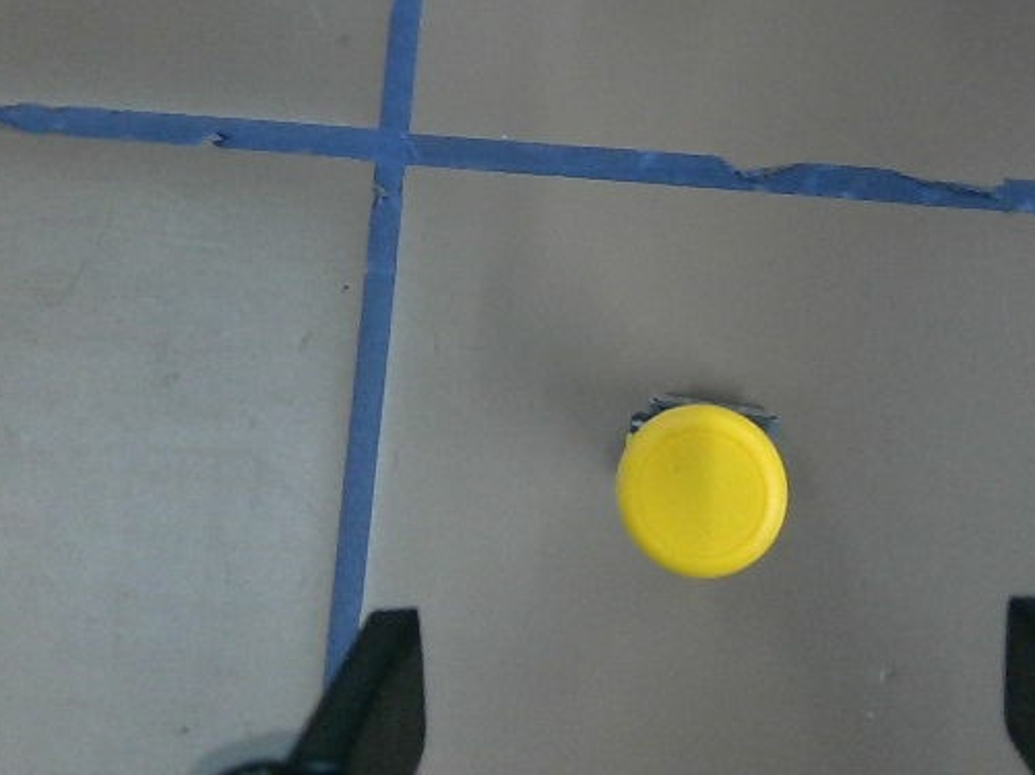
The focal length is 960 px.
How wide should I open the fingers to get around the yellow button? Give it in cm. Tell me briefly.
Looks like 4.4 centimetres.
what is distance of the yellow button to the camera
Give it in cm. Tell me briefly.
It's roughly 24.9 centimetres from the lens.
